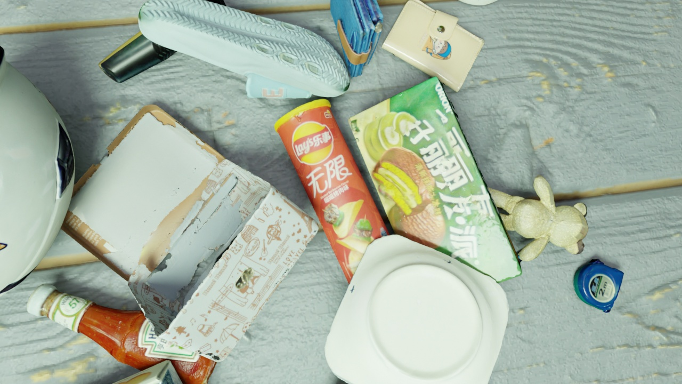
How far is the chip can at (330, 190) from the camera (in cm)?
56.9
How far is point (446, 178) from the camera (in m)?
0.535
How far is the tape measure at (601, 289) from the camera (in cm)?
61.4
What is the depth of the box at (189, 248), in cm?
53.7
